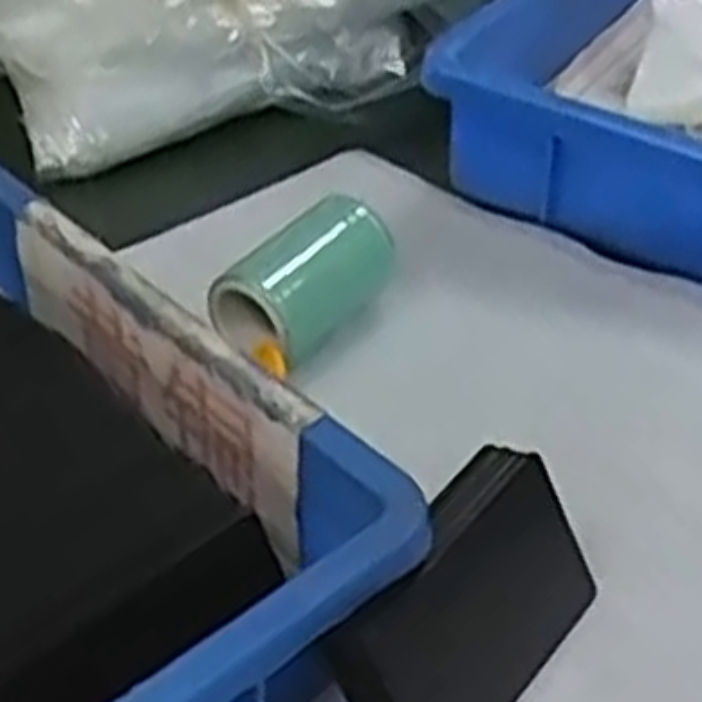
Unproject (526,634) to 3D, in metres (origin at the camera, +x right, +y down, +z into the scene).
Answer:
(0.050, 0.080, 0.364)

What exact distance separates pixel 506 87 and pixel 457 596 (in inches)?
8.50

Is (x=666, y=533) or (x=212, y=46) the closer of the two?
(x=666, y=533)

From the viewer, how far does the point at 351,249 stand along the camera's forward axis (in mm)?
466

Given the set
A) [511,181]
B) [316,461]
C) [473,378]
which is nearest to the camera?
[316,461]

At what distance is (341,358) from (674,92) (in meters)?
0.213

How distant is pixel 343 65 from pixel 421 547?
0.331 m

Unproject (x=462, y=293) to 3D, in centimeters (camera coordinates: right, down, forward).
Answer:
(4.2, -2.2, 48.7)

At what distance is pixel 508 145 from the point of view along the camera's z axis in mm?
502

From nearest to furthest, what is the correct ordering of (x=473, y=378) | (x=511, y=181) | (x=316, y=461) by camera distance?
(x=316, y=461) < (x=473, y=378) < (x=511, y=181)

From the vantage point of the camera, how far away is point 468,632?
0.353 m

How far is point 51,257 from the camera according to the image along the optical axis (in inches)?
16.88

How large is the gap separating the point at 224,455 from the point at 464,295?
13.3 centimetres

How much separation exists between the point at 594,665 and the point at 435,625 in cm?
5.9

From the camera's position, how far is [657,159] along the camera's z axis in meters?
0.469

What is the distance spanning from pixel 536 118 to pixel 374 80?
0.141 m

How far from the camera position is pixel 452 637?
1.145 ft

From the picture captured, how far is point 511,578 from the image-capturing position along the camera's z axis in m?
0.365

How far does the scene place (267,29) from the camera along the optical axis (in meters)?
0.566

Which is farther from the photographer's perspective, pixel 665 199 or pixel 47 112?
pixel 47 112

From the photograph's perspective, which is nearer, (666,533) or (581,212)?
(666,533)

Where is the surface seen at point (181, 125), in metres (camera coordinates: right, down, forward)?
(-0.074, -0.098, 0.563)

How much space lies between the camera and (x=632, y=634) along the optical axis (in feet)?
1.254
